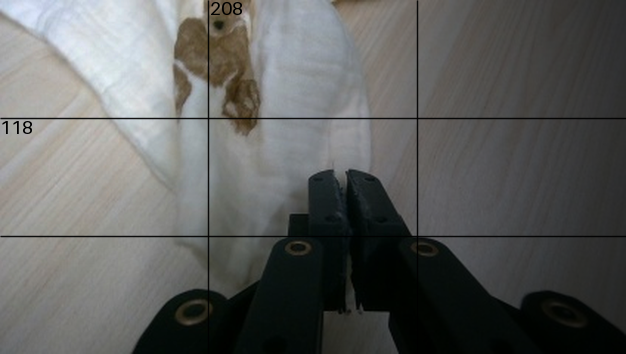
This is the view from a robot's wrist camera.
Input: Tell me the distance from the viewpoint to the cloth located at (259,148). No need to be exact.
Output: approximately 100 mm
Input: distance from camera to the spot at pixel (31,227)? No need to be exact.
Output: approximately 108 mm
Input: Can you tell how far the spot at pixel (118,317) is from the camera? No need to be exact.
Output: approximately 100 mm
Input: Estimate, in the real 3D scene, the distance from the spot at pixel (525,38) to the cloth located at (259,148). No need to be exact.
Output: approximately 139 mm
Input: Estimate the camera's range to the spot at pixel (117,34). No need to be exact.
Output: approximately 138 mm
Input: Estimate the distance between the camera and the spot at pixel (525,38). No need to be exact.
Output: approximately 150 mm
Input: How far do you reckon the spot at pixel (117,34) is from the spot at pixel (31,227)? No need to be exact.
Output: approximately 85 mm
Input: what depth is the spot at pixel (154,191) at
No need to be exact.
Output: approximately 115 mm
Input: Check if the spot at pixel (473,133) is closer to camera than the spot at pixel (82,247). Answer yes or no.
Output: no
